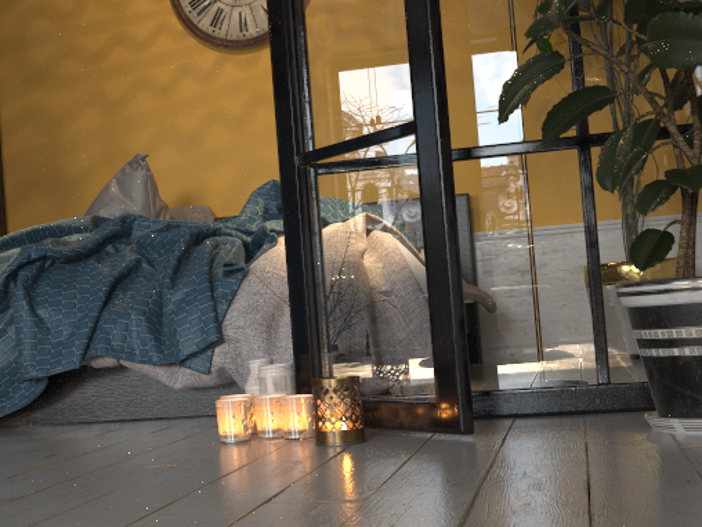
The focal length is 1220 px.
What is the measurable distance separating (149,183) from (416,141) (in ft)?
8.52

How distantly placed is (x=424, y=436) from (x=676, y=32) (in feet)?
3.19

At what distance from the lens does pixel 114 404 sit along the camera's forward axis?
364 centimetres

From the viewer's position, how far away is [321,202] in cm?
294

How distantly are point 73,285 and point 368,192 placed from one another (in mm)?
1244

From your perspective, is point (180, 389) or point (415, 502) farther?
point (180, 389)

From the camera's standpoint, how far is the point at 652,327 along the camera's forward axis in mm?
2415

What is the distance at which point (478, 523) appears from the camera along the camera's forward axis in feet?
5.12

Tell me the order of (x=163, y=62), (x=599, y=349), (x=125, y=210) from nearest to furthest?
(x=599, y=349) < (x=125, y=210) < (x=163, y=62)

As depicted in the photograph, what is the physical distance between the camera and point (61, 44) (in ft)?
19.7

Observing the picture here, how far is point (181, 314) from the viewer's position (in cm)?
346

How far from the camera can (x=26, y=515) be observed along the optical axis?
1860mm

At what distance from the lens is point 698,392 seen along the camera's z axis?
2377 millimetres

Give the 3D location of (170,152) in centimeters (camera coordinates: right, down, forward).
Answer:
(-88, -54, 589)

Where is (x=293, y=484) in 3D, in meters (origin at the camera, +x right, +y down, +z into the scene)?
(-0.10, 0.37, 2.02)

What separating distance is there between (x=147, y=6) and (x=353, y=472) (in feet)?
14.0

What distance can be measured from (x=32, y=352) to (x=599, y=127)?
1724 mm

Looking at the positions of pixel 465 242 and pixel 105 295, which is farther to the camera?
pixel 105 295

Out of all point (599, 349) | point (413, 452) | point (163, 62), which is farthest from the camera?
point (163, 62)

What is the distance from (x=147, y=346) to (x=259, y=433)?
0.80 m

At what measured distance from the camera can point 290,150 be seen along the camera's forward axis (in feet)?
9.91

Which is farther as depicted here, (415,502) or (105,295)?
(105,295)

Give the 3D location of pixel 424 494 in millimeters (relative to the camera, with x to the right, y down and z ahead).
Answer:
(108, 340, 1817)
